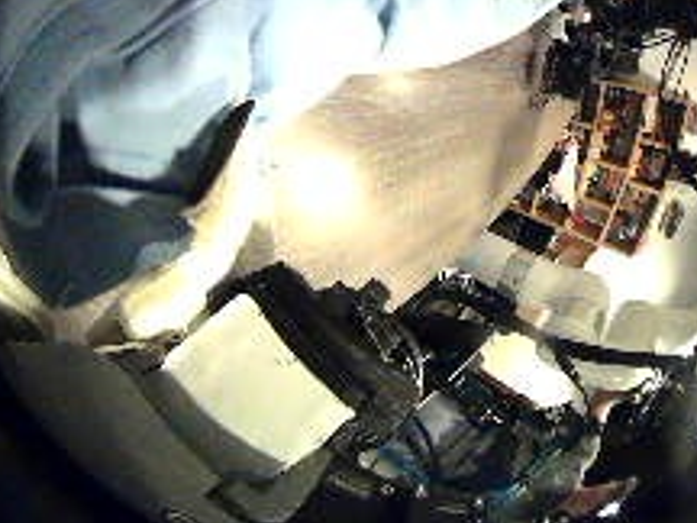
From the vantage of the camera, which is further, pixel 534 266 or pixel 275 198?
pixel 534 266

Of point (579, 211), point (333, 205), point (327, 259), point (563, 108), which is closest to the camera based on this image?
point (333, 205)

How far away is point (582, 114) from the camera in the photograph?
48.87 inches

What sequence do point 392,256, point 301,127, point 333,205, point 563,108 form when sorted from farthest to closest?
point 563,108, point 392,256, point 333,205, point 301,127

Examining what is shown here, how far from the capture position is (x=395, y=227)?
199 millimetres

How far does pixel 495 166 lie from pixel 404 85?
0.644ft

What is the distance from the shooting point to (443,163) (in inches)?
7.37

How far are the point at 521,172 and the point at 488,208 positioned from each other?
11.3 cm

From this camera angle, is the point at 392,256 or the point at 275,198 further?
the point at 392,256

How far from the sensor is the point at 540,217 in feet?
6.64

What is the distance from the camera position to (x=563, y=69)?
16.3 cm

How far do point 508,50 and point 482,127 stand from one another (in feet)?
0.31

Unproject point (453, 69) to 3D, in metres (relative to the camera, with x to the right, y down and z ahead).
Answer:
(0.079, -0.135, 0.130)

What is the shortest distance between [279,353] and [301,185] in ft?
0.50

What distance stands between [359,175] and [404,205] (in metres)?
0.06

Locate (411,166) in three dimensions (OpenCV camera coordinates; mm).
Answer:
(46, -67, 167)

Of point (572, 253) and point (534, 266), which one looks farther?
point (572, 253)

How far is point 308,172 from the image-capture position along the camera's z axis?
4.99 inches

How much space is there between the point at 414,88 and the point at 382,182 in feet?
0.22

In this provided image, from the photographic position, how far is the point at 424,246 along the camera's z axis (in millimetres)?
246

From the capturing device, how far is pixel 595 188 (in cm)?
150.0

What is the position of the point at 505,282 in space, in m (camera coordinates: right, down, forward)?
(0.267, 0.059, 0.402)

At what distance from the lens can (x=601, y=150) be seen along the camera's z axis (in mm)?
1237
